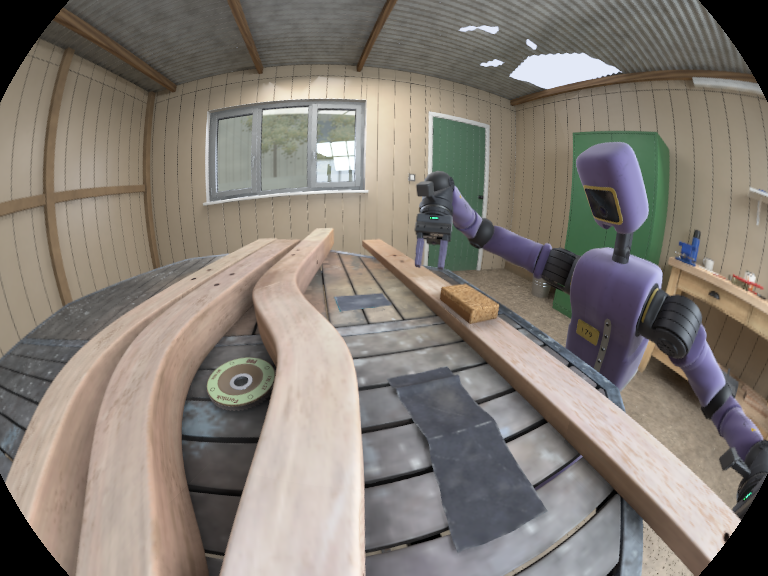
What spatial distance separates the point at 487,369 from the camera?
1.126 ft

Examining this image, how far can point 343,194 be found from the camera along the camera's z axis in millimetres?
2660

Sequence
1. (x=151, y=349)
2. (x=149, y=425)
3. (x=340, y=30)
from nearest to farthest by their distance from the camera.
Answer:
(x=149, y=425) < (x=151, y=349) < (x=340, y=30)

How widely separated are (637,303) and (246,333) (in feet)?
2.303

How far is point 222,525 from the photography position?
4.67 inches

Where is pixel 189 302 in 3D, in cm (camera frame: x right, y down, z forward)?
(-33.9, 2.5, 35.8)

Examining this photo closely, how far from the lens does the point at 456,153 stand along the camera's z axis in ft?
9.187

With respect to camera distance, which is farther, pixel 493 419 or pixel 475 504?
pixel 493 419

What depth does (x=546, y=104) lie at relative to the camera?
7.195 feet

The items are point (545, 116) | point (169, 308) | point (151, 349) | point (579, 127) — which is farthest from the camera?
point (545, 116)

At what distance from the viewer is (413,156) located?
8.839 feet

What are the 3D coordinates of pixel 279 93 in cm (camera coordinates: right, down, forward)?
(-112.2, -208.9, 204.6)

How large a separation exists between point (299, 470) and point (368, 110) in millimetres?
3060

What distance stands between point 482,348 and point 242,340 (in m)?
0.400

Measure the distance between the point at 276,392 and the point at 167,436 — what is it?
0.440 ft

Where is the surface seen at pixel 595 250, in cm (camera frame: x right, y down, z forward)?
(45.1, -8.0, 41.5)

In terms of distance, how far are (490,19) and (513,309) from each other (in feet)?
8.605

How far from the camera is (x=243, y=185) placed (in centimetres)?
374.6

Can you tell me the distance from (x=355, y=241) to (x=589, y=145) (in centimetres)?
266.0

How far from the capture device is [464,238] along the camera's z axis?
3.243 metres

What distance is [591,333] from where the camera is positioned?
418 mm

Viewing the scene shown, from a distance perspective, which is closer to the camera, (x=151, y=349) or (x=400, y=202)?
(x=151, y=349)
